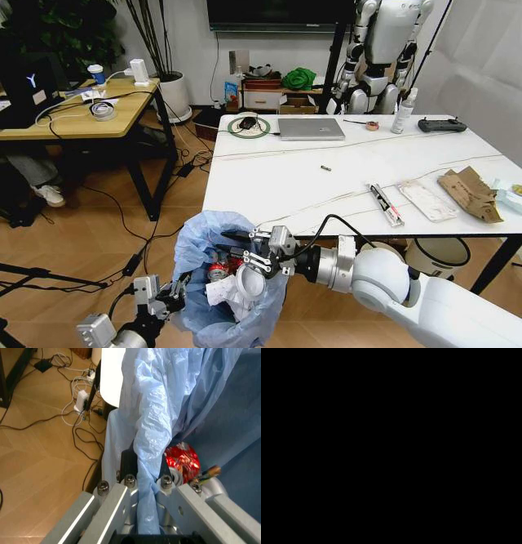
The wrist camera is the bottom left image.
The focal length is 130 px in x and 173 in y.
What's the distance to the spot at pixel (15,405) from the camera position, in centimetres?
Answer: 101.3 cm
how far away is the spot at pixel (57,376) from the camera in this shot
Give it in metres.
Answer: 1.348 m
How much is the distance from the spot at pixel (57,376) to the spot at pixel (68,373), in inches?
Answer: 5.3 in
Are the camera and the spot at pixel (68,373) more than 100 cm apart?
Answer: yep
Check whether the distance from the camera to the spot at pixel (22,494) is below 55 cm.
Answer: nope
